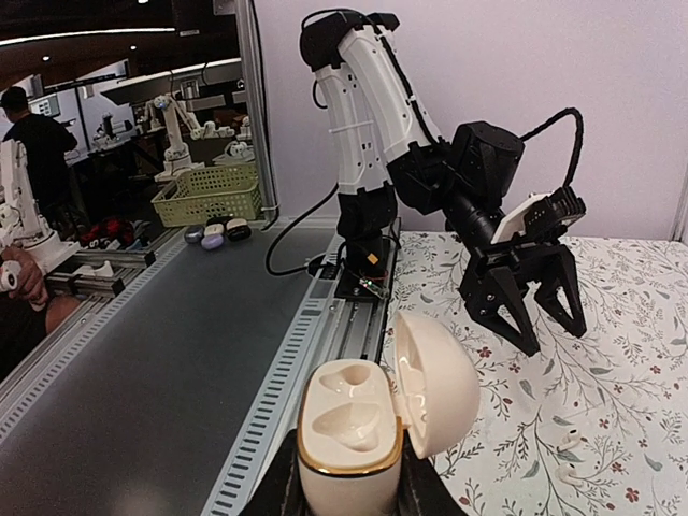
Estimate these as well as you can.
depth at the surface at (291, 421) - 37 cm
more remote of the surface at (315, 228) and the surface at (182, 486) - the surface at (315, 228)
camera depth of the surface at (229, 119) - 116 cm
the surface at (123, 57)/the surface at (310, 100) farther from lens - the surface at (123, 57)
